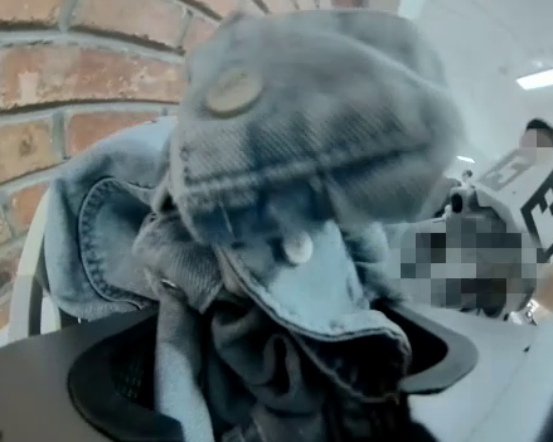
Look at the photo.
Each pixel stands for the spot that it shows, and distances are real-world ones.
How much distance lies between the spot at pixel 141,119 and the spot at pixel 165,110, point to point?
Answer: 0.033 m.
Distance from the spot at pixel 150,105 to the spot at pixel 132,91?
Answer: 0.029 m.
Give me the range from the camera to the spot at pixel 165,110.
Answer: 0.192 m.
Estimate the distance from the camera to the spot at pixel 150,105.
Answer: 0.171 m.
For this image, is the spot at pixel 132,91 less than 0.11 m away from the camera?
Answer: No.
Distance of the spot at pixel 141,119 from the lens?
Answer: 0.172 m.
